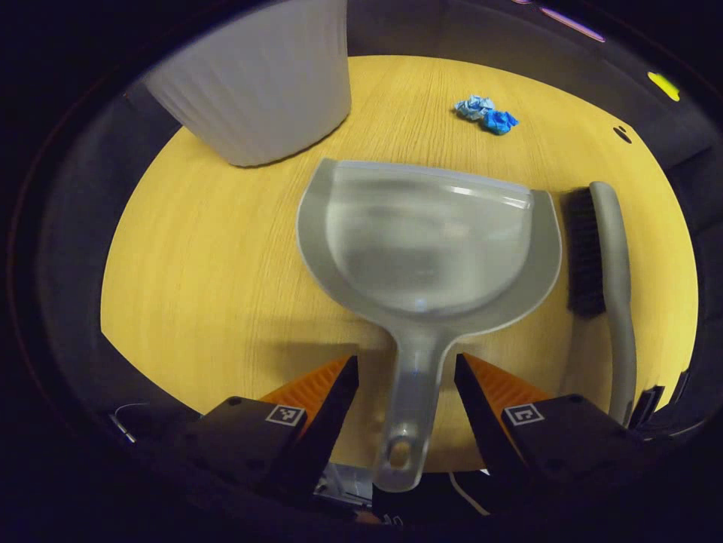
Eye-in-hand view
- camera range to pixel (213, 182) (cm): 23.7
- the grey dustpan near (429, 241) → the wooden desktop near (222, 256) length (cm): 19.6
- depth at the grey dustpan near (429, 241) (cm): 18.0
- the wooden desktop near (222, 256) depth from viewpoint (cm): 21.3
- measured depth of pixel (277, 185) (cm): 22.2
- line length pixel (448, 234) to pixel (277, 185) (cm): 17.5
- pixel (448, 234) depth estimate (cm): 17.8
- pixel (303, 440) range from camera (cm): 6.4
